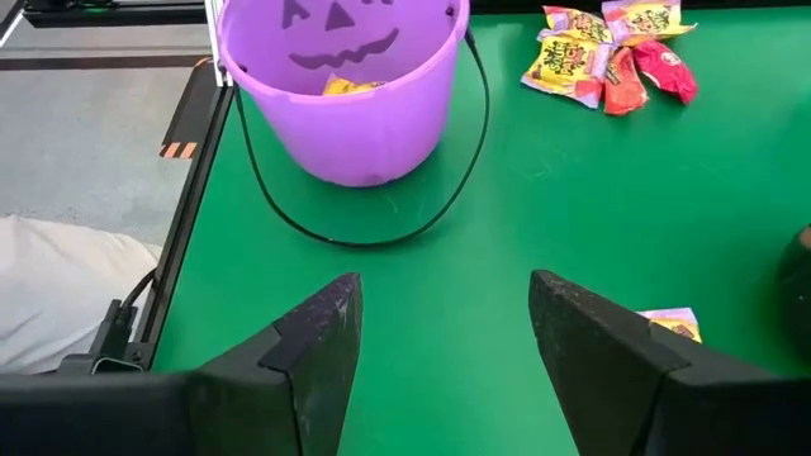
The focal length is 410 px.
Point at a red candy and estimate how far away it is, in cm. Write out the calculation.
Pixel: (663, 67)
Edge pixels: (637, 45), (695, 96)
Size in the image = √((695 - 637)² + (96 - 45)²) = 77 px
Real size ≈ 7.6 cm
Depth = focal length · real size / size in the image = 410 · 7.6 / 77 = 40.5 cm
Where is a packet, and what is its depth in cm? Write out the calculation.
Pixel: (564, 74)
Edge pixels: (538, 55), (602, 77)
Size in the image = √((602 - 538)² + (77 - 55)²) = 68 px
Real size ≈ 6.5 cm
Depth = focal length · real size / size in the image = 410 · 6.5 / 68 = 39.2 cm
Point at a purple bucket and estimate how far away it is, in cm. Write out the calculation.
Pixel: (359, 138)
Edge pixels: (249, 93), (450, 93)
Size in the image = 450 - 249 = 201 px
Real size ≈ 13.7 cm
Depth = focal length · real size / size in the image = 410 · 13.7 / 201 = 27.9 cm
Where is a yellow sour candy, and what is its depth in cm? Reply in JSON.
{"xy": [578, 24], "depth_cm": 42.5}
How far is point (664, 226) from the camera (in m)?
0.338
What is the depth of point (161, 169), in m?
1.421
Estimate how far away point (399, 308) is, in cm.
31.9
